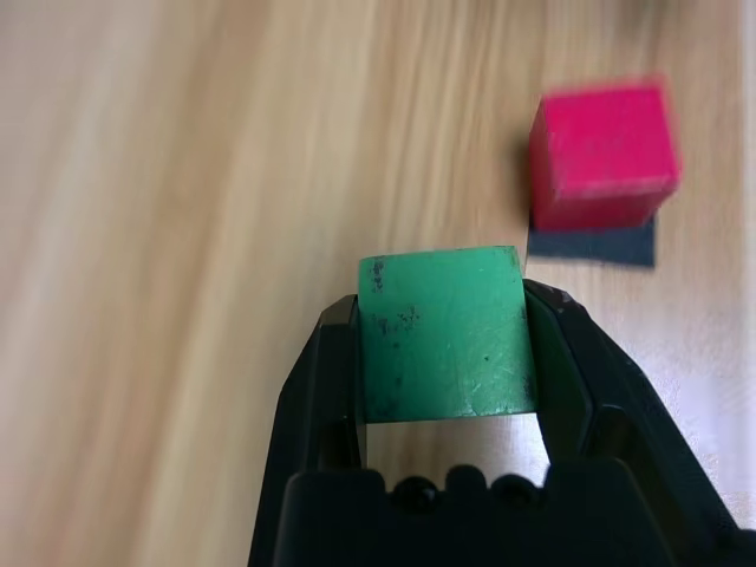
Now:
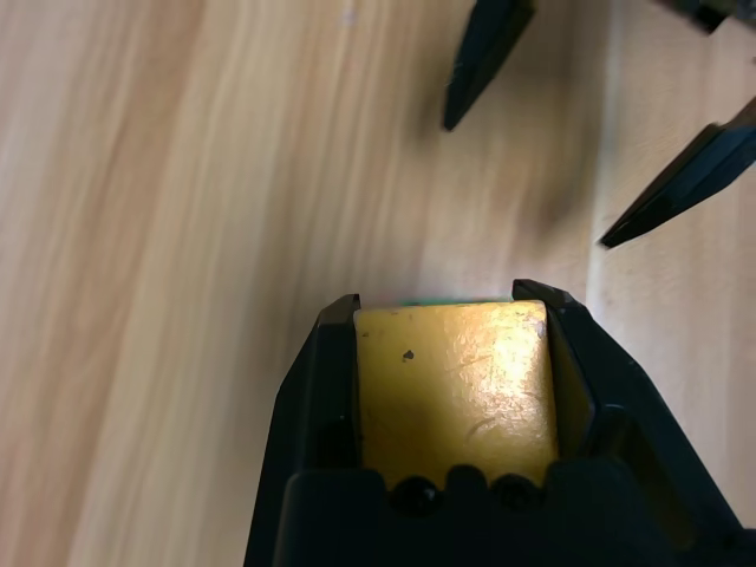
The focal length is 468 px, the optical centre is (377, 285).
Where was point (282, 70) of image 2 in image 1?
out of view
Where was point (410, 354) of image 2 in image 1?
moved
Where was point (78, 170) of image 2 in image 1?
[190, 58]
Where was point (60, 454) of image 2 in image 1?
[173, 323]
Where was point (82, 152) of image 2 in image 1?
[193, 42]
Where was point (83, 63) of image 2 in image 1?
out of view
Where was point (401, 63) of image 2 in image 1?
out of view
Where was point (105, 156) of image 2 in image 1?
[216, 43]
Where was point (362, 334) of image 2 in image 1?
moved
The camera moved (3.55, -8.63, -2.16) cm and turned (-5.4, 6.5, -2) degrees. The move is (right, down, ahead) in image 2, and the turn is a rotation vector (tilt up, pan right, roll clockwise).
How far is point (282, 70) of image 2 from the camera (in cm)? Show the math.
Same point in image 1: out of view, so can't triangulate
Depth ~ 25.0 cm
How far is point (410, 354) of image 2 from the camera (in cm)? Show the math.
Same point in image 1: it moved, so can't triangulate
Depth ~ 10.3 cm
